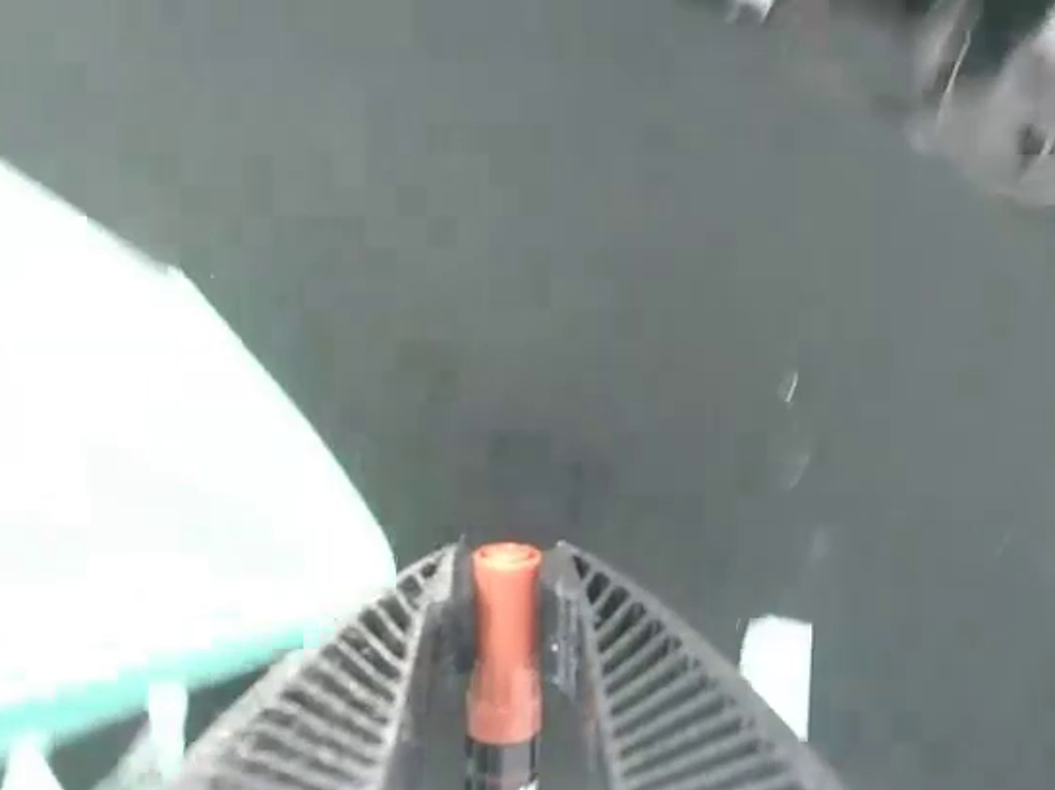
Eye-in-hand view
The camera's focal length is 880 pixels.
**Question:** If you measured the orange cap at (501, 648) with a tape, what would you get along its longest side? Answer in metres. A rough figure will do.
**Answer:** 0.03 m

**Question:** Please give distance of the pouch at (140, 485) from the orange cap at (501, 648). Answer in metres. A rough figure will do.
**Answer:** 0.18 m

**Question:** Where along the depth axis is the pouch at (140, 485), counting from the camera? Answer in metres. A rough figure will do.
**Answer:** 0.27 m

